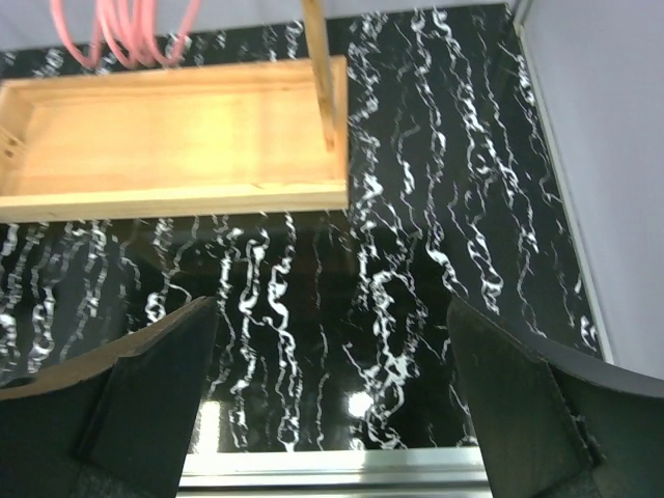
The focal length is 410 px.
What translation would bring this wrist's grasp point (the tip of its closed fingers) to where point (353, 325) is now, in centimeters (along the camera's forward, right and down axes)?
(37.0, 2.4, 7.2)

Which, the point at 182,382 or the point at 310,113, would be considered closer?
the point at 182,382

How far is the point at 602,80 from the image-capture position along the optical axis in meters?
0.489

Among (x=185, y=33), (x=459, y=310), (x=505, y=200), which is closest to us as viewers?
(x=459, y=310)

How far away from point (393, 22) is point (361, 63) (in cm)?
10.9

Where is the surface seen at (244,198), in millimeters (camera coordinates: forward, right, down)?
(554, -125, -75)

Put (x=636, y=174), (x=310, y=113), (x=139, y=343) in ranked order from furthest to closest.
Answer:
(x=310, y=113), (x=636, y=174), (x=139, y=343)

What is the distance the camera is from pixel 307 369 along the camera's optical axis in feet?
1.656

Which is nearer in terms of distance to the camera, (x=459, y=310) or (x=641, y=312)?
(x=459, y=310)

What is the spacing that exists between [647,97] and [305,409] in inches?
20.04

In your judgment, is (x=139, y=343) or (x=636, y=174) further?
(x=636, y=174)

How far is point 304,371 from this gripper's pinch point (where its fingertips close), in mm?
379

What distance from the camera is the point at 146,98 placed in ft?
2.220

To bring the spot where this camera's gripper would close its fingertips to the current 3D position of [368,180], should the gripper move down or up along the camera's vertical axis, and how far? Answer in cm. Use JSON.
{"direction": "up", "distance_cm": 12.7}

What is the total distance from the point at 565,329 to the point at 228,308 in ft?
1.405

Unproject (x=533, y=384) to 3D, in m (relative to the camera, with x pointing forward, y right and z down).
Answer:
(0.086, 0.042, 0.028)

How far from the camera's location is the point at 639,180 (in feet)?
1.422

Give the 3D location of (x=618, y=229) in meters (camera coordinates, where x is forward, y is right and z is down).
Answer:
(0.471, 0.331, -0.028)

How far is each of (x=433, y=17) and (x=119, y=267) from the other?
0.658 meters

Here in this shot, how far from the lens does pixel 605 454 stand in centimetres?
6.4

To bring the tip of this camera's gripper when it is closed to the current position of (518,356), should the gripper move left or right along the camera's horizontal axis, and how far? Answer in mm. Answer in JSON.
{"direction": "right", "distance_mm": 44}

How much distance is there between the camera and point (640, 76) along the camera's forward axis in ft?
1.405

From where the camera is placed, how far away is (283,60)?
696mm

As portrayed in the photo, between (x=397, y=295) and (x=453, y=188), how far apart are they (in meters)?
0.178

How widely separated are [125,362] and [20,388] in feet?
0.065

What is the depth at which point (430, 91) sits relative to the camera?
64.5 centimetres

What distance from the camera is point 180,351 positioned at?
113mm
